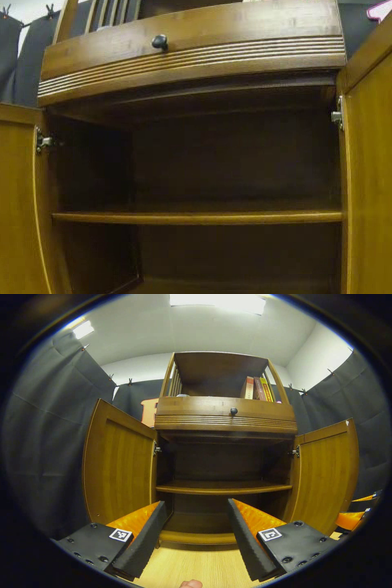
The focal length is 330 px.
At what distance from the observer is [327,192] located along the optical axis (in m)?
0.774

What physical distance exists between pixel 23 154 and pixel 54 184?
10.3 cm

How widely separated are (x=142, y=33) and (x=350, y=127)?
38.7 cm

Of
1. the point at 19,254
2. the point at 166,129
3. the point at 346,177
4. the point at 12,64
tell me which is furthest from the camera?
the point at 12,64

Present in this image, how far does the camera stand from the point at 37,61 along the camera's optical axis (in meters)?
1.371

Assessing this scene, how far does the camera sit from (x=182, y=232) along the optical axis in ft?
2.939

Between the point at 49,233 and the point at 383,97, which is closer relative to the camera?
the point at 383,97

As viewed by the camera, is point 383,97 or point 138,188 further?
point 138,188

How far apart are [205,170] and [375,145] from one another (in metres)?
0.626

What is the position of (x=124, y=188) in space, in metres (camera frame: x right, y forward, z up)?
(-0.208, 0.892, -0.128)

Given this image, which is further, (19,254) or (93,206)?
(93,206)

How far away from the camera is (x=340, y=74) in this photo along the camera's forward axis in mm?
406

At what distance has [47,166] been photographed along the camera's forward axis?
61.0 cm

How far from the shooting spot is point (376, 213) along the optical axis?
28.7cm

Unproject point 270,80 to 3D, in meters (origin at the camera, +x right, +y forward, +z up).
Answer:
(0.111, 0.468, 0.118)

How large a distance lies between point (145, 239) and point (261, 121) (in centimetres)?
52.6

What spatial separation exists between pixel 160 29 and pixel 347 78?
0.324 m

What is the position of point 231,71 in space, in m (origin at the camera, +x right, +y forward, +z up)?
(0.051, 0.465, 0.130)

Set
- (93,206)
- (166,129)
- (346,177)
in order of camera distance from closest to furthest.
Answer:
(346,177), (93,206), (166,129)

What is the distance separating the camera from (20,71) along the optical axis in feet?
4.573

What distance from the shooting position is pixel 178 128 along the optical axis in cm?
93.2

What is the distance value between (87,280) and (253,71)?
0.627 m

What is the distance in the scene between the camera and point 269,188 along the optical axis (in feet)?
2.715
